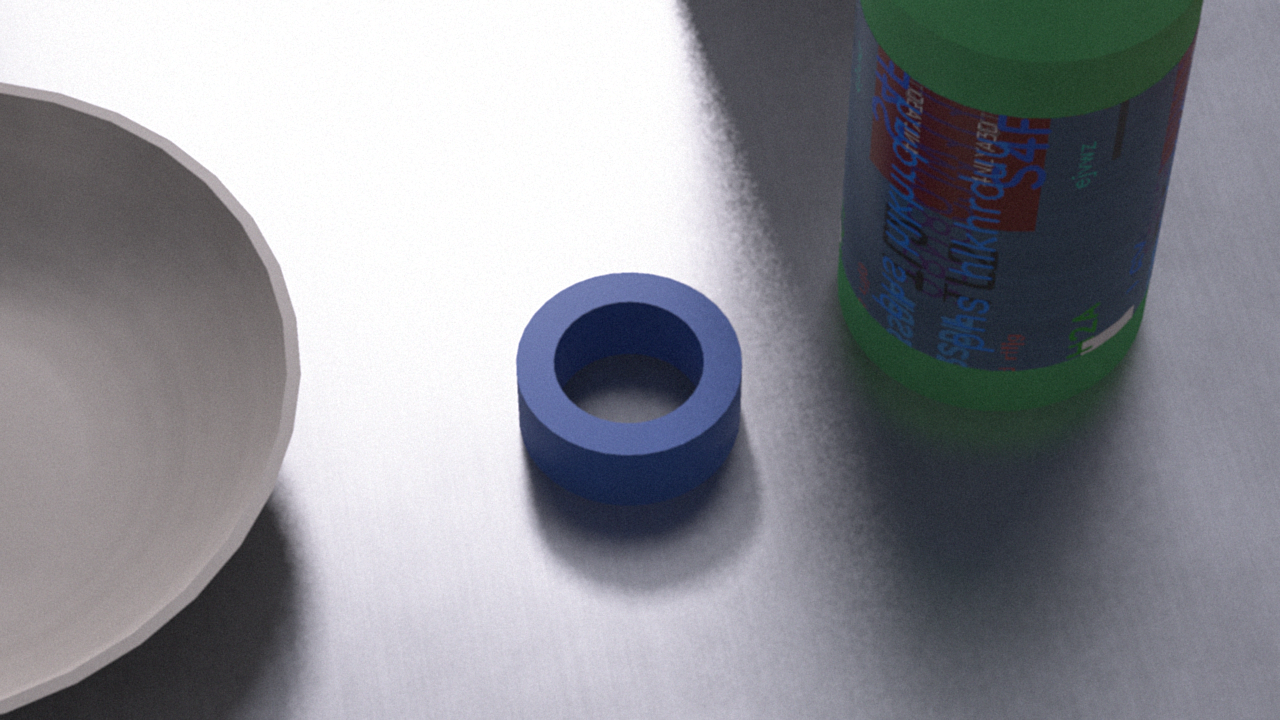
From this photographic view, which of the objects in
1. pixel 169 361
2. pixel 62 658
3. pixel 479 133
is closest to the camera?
pixel 62 658

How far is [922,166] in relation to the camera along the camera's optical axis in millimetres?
689

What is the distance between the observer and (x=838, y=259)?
77.0 cm

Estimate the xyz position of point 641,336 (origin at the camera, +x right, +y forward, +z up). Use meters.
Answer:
(0.000, 0.749, 0.005)

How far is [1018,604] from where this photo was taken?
0.716 m

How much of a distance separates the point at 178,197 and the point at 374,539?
3.46 inches

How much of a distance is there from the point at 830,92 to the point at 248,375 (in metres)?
0.161

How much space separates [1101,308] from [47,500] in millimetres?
226

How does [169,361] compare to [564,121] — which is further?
[564,121]

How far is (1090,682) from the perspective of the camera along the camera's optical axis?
2.312 ft

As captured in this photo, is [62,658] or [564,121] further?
[564,121]

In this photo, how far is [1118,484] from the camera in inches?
28.88

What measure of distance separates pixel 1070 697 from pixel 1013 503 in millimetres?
48

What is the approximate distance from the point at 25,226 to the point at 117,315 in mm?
31

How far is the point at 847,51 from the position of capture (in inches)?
31.73

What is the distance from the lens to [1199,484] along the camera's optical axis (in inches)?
28.88

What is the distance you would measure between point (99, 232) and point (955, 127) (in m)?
0.199

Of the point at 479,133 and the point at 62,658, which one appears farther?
the point at 479,133

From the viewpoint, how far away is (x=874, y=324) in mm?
743

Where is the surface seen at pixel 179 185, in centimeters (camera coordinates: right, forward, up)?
(-10.0, 74.5, 3.8)

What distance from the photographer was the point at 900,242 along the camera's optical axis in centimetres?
71.3

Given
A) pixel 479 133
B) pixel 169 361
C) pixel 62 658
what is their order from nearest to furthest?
pixel 62 658
pixel 169 361
pixel 479 133

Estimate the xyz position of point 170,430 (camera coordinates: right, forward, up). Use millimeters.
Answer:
(-100, 733, -15)
